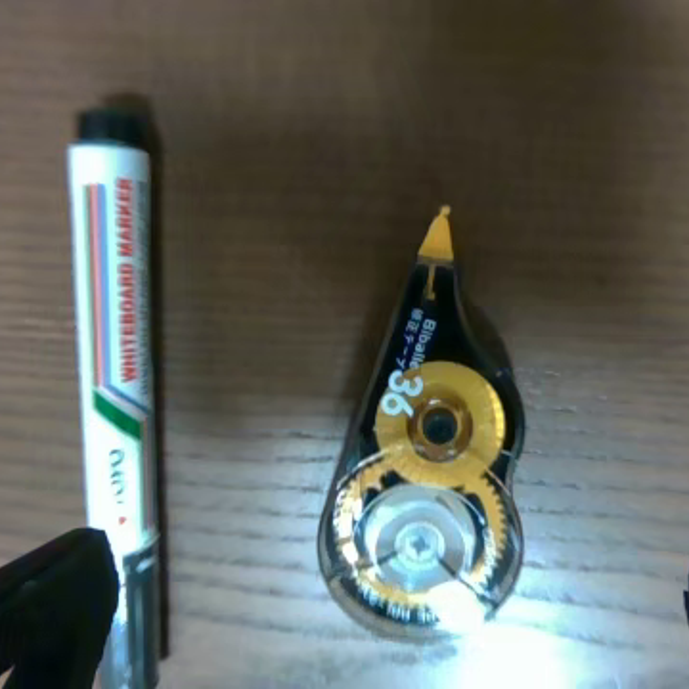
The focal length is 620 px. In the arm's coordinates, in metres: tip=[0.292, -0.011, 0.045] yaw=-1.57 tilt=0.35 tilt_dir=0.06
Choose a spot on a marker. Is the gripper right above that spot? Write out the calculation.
Marker: pixel (110, 159)
Where the gripper would land: (396, 473)
Error right in the image ≈ -0.062 m
Error up in the image ≈ 0.069 m
Image right, in the arm's axes = (cos(yaw), sin(yaw)) = (cos(-1.57), sin(-1.57)) = (0.001, -1.000)
Image up, in the arm's axes = (-sin(yaw), cos(yaw)) = (1.000, 0.001)
Move = error right × image right + error up × image up = -0.062 × (0.001, -1.000) + 0.069 × (1.000, 0.001) = (0.069, 0.062) m
New position = tip + move = (0.292, -0.011) + (0.069, 0.062) = (0.361, 0.051) m
Length of the move = √(0.069² + 0.062²) = 0.093 m
Lined up (within 0.02 m)? 0.093 ≥ 0.02, so no
